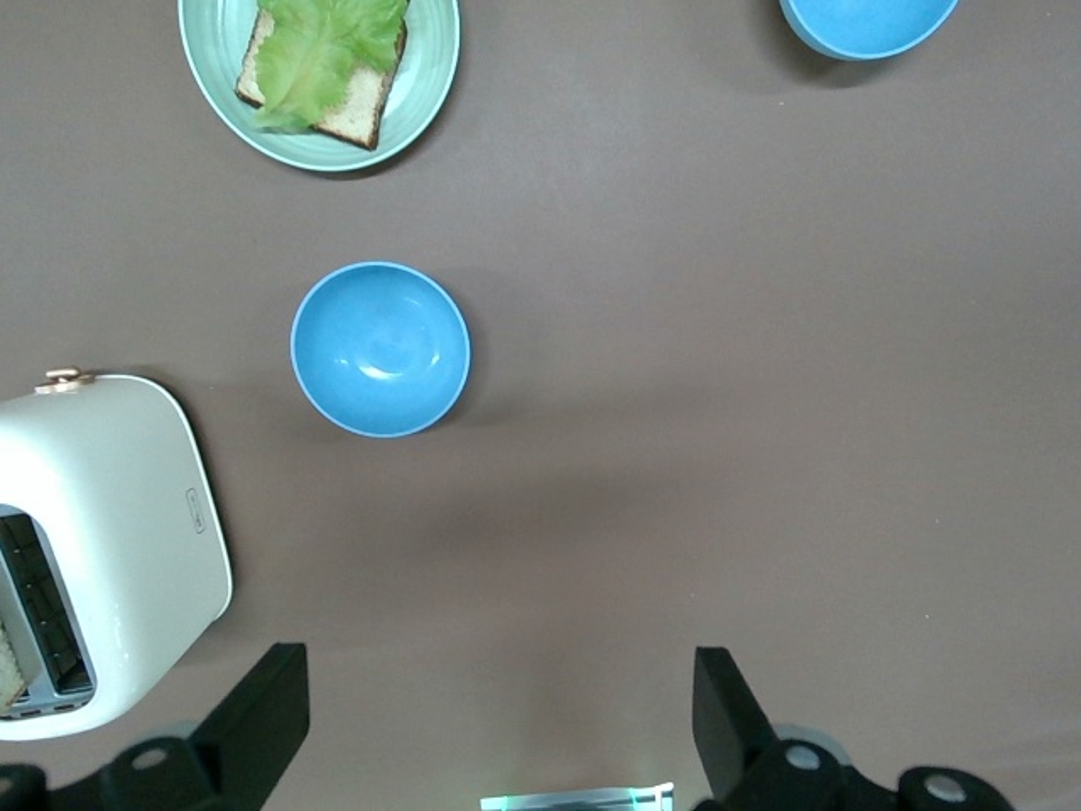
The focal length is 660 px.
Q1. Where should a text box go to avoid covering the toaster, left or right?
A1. right

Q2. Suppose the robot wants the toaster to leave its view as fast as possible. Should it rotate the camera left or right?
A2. right

